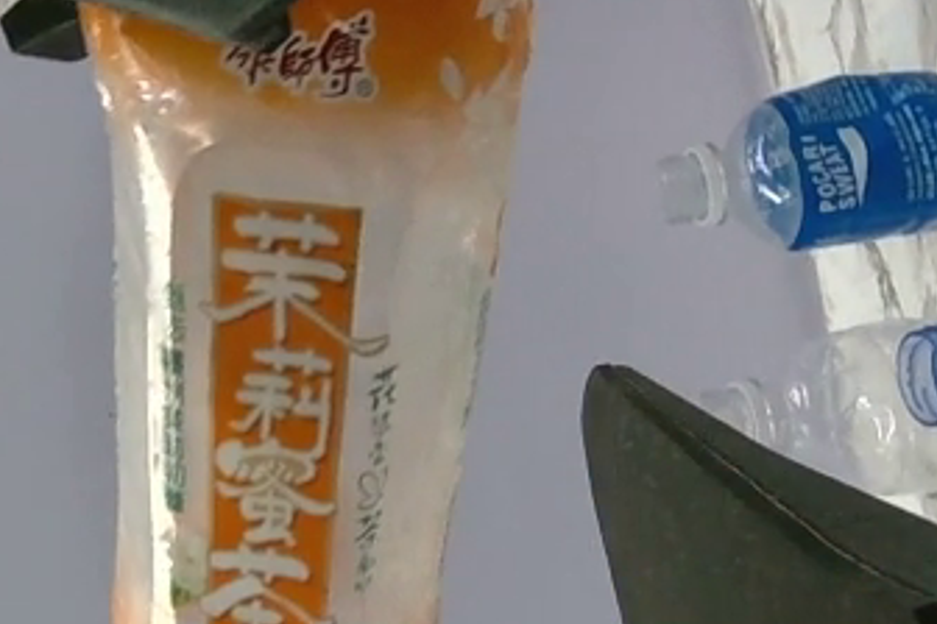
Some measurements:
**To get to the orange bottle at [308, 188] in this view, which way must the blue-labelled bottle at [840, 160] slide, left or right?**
left

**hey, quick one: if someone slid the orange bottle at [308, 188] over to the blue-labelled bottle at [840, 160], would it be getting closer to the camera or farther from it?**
farther

